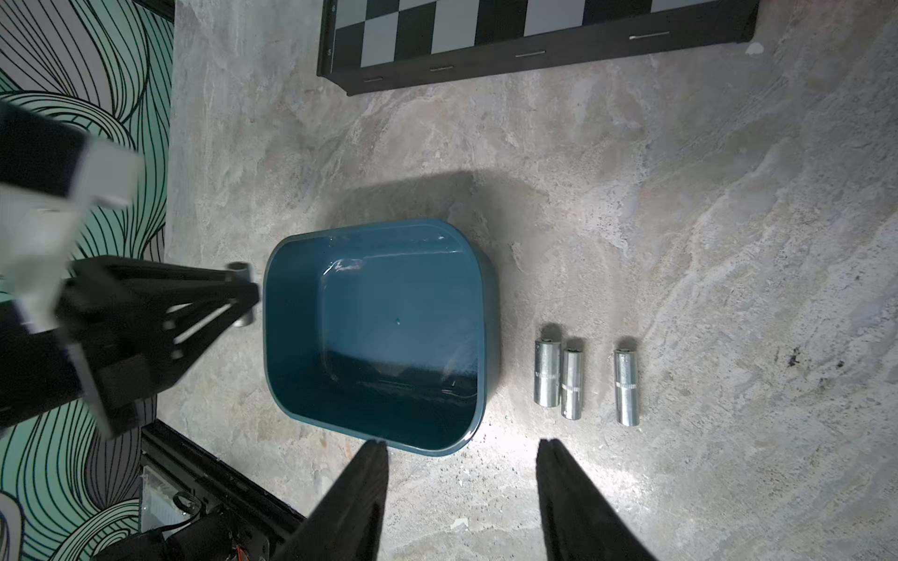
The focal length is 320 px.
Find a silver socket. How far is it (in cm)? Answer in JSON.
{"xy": [547, 365], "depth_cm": 23.7}
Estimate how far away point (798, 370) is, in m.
0.19
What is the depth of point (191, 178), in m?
0.49
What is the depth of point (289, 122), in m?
0.38
